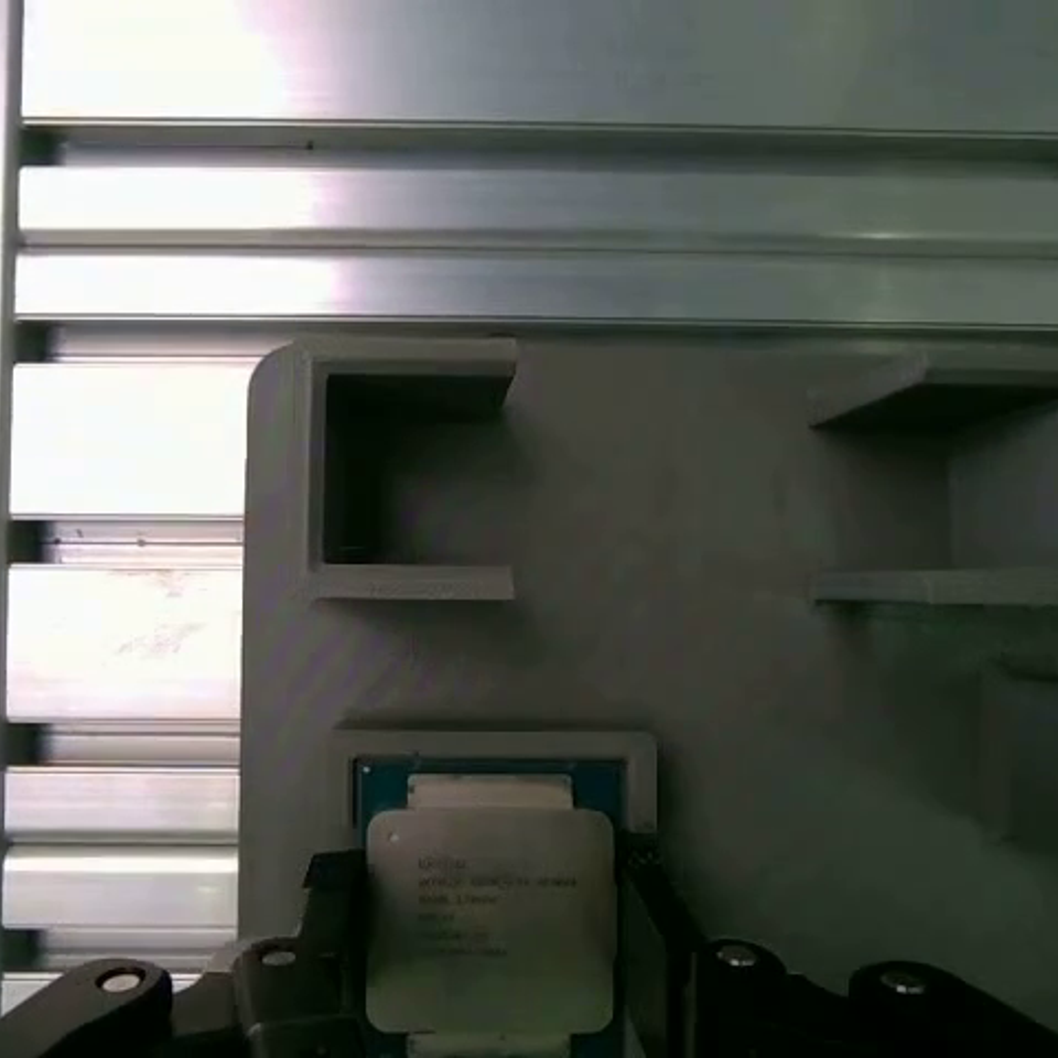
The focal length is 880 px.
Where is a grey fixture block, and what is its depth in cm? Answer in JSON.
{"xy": [1001, 446], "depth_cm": 15.2}
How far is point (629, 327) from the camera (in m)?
0.17
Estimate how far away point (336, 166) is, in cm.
17.6
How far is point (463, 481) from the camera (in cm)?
16.7
